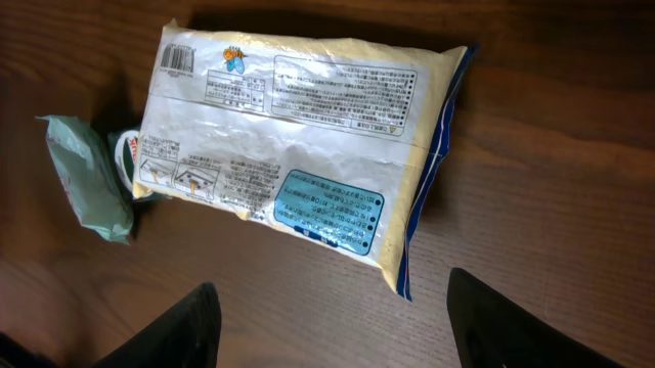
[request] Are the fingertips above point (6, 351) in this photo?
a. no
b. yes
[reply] b. yes
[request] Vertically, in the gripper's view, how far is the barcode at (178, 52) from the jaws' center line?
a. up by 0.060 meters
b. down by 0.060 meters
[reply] a. up by 0.060 meters
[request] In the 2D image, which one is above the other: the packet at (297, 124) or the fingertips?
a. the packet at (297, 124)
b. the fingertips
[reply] a. the packet at (297, 124)
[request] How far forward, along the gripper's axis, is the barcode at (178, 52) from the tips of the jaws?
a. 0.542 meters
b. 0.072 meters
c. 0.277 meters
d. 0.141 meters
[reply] d. 0.141 meters
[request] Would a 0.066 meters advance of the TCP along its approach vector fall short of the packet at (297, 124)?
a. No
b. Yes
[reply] b. Yes
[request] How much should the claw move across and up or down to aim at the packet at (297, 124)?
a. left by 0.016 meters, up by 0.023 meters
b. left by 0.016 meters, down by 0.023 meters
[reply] a. left by 0.016 meters, up by 0.023 meters
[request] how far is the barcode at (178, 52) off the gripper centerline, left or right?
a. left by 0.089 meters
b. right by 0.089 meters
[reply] a. left by 0.089 meters
